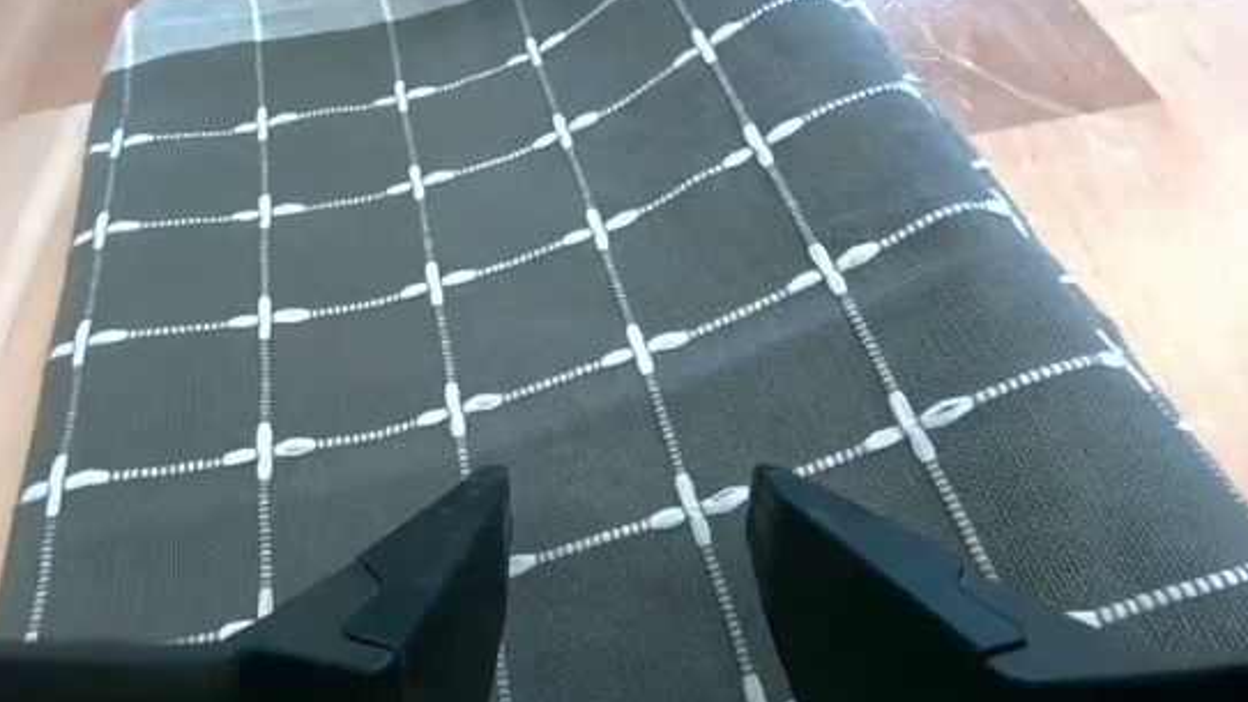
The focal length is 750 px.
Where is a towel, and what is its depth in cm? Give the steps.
Location: (558, 298)
Opposite edges: (47, 365), (1140, 365)
Size in pixels = 1140 - 47 = 1093 px
True size ~ 21.9 cm
Distance = focal length * true size / size in pixels = 750 * 21.9 / 1093 = 15.0 cm
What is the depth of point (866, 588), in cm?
7.1
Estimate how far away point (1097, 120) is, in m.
0.158
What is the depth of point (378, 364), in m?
0.158
